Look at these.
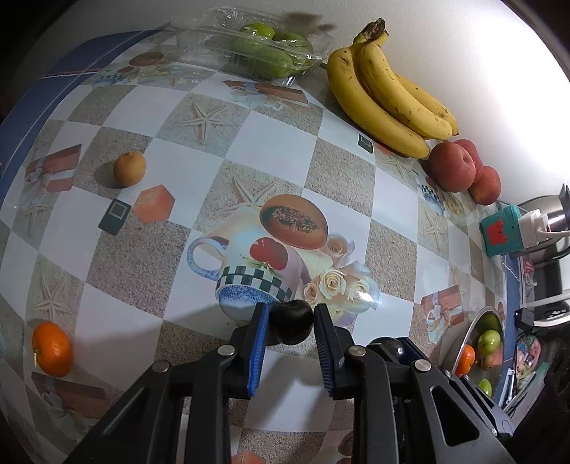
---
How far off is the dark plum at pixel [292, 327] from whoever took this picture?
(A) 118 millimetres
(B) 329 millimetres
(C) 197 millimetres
A
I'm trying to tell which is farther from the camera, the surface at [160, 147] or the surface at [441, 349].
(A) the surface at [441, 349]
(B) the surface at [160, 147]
A
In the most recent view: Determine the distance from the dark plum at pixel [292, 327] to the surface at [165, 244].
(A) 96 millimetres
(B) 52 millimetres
A
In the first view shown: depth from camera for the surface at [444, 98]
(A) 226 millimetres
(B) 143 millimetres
A
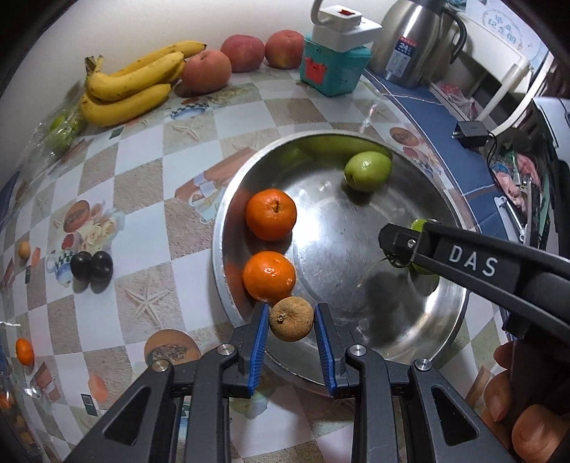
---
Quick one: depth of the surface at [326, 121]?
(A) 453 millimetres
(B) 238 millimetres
B
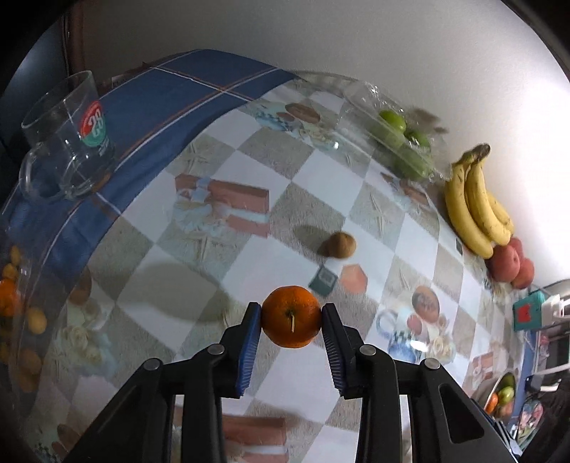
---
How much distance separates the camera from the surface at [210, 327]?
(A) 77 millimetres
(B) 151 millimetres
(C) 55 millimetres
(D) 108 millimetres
B
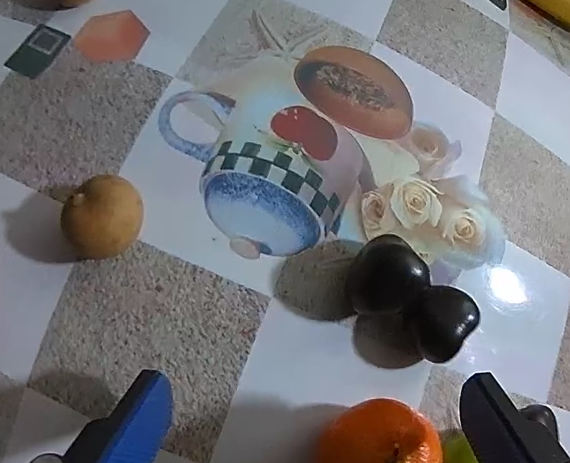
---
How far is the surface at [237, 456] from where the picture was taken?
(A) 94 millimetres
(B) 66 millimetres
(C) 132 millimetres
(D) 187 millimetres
C
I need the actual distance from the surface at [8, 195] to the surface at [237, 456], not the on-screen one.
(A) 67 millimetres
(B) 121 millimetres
B
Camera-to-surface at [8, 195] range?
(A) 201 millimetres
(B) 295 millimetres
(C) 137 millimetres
C
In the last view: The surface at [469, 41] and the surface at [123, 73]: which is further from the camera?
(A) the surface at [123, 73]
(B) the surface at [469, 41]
B
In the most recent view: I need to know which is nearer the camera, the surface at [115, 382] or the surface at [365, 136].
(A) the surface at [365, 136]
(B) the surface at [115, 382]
B
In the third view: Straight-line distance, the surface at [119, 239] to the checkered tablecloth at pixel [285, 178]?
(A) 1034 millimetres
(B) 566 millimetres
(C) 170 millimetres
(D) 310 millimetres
C
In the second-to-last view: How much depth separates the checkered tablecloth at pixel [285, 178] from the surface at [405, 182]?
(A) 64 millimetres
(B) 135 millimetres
A
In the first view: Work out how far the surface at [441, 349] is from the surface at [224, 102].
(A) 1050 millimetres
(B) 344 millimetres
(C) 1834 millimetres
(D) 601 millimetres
B
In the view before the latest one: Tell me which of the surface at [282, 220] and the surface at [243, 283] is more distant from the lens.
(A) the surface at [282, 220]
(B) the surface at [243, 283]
A
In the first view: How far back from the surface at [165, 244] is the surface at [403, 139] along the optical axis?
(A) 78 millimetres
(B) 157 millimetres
A
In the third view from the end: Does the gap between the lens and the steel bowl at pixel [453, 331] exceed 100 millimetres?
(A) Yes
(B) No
A
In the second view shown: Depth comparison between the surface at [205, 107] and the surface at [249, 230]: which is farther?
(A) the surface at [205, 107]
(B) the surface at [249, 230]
A
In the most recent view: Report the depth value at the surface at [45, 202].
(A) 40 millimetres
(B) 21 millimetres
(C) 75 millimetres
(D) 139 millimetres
D
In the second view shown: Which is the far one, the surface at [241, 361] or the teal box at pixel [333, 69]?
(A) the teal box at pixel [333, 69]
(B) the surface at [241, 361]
A
